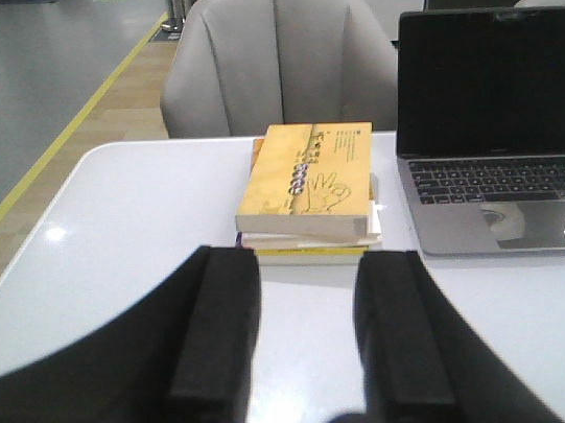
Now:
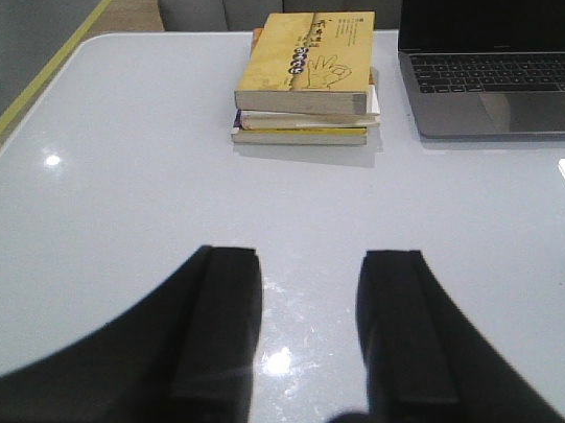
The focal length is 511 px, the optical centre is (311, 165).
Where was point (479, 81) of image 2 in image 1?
[479, 190]
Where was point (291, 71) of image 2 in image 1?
[291, 191]
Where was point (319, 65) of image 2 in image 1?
[318, 184]
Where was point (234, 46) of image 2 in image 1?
[235, 154]
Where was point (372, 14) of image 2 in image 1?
[369, 125]
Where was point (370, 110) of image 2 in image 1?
[371, 230]
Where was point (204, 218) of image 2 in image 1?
hidden
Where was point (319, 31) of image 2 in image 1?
[317, 145]
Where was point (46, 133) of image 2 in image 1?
[46, 258]
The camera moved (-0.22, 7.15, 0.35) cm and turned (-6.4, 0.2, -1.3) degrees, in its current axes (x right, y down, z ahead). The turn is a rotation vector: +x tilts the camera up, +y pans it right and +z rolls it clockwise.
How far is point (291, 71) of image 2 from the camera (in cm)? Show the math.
Match in image 1: (291, 191)
Lens distortion: small
Corrected for the turn = (291, 191) rotated by (6.4, -0.2, 1.3) degrees = (289, 133)
Parallax in y = 133 - 71 = 62 px
Pixels from centre = 133 - 165 = -32 px
Depth = (focal length · move down - pixels from centre · move ahead) / parallax = (511 · 7.15 - (-32) · 0.35) / 62 = (3653.65 - (-11.2)) / 62 = 3664.85 / 62 = 59.1 cm
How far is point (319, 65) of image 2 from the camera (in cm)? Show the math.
Match in image 1: (318, 184)
Lens distortion: small
Corrected for the turn = (318, 184) rotated by (6.4, -0.2, 1.3) degrees = (316, 127)
Parallax in y = 127 - 65 = 62 px
Pixels from centre = 127 - 165 = -38 px
Depth = (focal length · move down - pixels from centre · move ahead) / parallax = (511 · 7.15 - (-38) · 0.35) / 62 = (3653.65 - (-13.3)) / 62 = 3666.95 / 62 = 59.1 cm
